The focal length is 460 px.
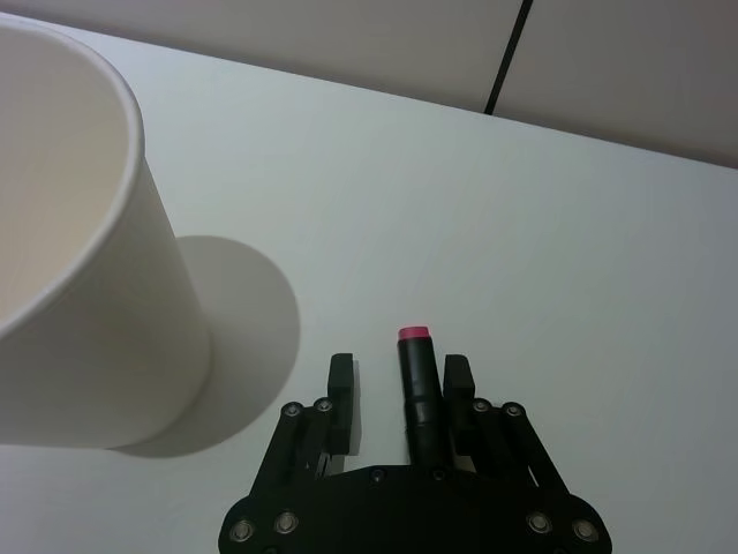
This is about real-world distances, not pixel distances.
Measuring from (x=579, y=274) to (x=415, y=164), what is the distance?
0.091 m

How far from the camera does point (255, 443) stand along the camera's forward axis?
0.161 metres

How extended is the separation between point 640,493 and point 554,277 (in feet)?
0.287

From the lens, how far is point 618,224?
21.3cm

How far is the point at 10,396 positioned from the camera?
0.084 meters

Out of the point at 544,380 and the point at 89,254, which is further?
the point at 544,380

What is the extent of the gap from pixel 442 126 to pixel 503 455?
0.167 meters

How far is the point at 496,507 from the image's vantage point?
0.110 metres

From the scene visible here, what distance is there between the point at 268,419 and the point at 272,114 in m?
0.153

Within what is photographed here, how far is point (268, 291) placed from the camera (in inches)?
7.32

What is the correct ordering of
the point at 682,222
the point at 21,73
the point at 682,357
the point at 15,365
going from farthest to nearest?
the point at 682,222
the point at 682,357
the point at 21,73
the point at 15,365

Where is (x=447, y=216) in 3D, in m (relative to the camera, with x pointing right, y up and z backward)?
(0.035, 0.028, -0.209)

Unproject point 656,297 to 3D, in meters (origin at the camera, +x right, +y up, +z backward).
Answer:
(0.125, -0.009, -0.197)

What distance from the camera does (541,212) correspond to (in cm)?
21.3

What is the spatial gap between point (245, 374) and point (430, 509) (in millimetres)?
89

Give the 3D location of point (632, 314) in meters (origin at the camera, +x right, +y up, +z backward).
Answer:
(0.112, -0.016, -0.193)

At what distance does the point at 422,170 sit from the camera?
0.221 metres

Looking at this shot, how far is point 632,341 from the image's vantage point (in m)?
0.187

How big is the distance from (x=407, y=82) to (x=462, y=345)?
0.163 m

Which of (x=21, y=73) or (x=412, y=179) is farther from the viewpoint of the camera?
(x=412, y=179)

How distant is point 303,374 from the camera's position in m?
0.172

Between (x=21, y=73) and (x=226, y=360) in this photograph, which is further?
(x=226, y=360)

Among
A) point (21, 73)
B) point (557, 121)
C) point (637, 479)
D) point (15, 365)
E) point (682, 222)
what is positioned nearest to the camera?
point (15, 365)
